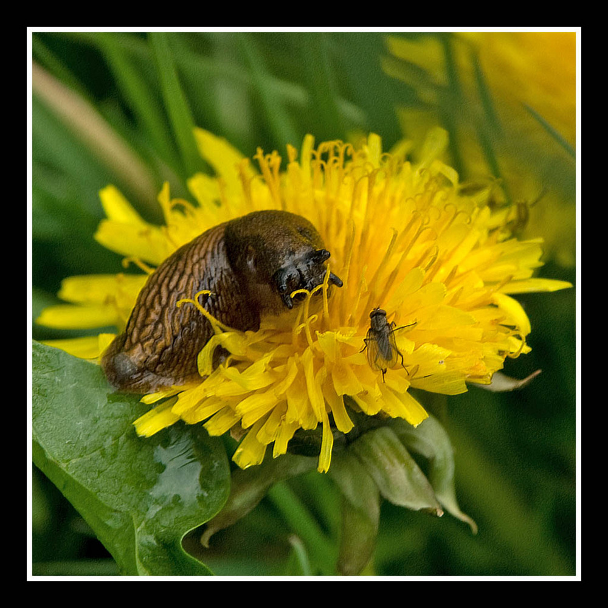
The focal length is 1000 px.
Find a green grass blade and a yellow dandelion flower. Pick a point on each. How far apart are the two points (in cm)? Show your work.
Green grass blade: at (176, 104), depth ≈ 10.3 cm
Yellow dandelion flower: at (329, 330), depth ≈ 7.8 cm
Difference across the image ≈ 2.7 cm
Depth difference = 10.3 - 7.8 = 2.5 cm
Straight-line distance = sqrt(difference across the image^2 + depth difference^2) = sqrt(2.7^2 + 2.5^2) = 3.7 cm
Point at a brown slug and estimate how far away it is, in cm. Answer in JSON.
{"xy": [236, 298], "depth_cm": 7.8}
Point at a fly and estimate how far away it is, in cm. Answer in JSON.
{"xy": [382, 342], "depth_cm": 7.4}
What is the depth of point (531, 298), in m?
0.099
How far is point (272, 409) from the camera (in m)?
0.076
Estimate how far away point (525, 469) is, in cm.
9.6
